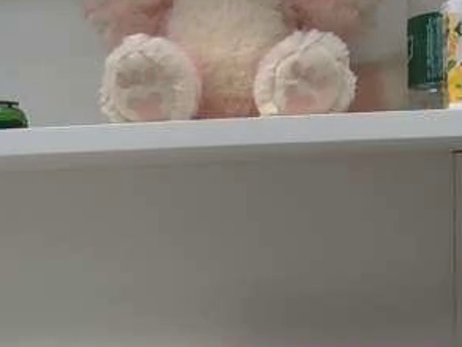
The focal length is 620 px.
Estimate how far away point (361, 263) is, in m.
0.66
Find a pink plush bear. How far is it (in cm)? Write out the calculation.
Pixel: (239, 30)
Opposite edges: (97, 0), (378, 0)
Size in pixels = 378 - 97 = 281 px
Actual size ~ 23.5 cm
Distance = focal length * actual size / size in pixels = 620 * 23.5 / 281 = 51.9 cm
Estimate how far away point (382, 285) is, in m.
0.66
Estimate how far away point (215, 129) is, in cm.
41.5
